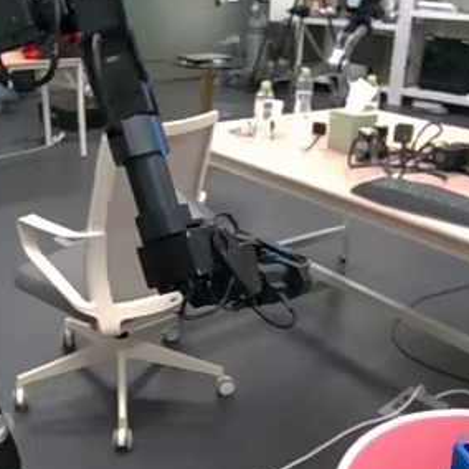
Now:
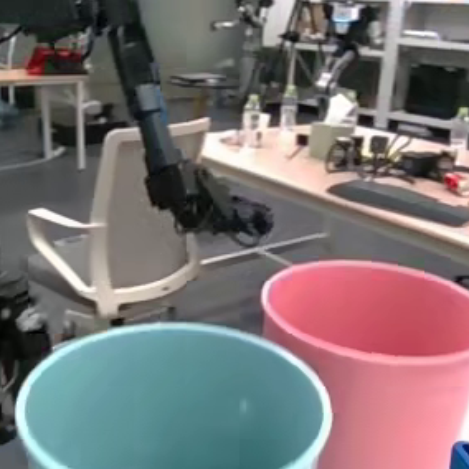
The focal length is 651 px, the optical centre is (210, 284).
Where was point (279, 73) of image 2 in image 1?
[287, 49]
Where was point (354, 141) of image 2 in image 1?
[378, 131]
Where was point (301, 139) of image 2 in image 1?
[318, 128]
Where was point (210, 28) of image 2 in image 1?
[214, 4]
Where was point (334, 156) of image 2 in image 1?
[357, 149]
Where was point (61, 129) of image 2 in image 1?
[62, 114]
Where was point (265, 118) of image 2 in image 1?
[278, 105]
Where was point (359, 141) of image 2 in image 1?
[383, 131]
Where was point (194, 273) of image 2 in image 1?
hidden
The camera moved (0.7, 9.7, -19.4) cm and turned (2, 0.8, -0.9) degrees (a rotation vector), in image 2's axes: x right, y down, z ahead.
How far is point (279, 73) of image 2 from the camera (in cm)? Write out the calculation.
In image 1: (287, 49)
Lens distortion: small
Without the rotation = (287, 49) rotated by (-2, -0.8, 0.9) degrees = (280, 76)
Disparity in y = 76 - 73 = 3 px, too small to triangulate
Estimated depth ≈ 773.6 cm
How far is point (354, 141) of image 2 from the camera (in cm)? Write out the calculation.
In image 1: (378, 131)
Lens distortion: small
Without the rotation = (378, 131) rotated by (-2, -0.8, 0.9) degrees = (369, 158)
Disparity in y = 158 - 141 = 17 px
Pixels from centre = 158 - 284 = -126 px
Depth = (focal length × move down - pixels from centre × move ahead) / disparity = (651 × 9.7 - (-126) × (-19.4)) / 17 = (6314.7 - 2444.4) / 17 = 3870.3 / 17 = 227.7 cm
